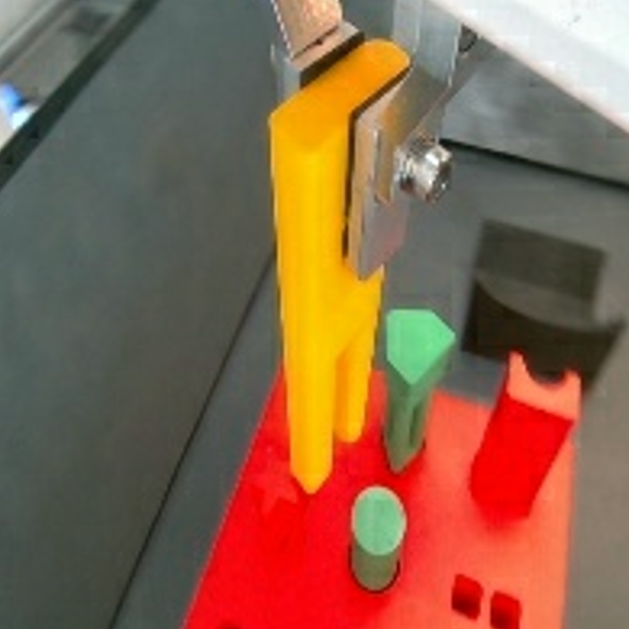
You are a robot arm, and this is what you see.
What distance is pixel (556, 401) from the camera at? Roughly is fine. About 11 in.
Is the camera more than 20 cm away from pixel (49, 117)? Yes.
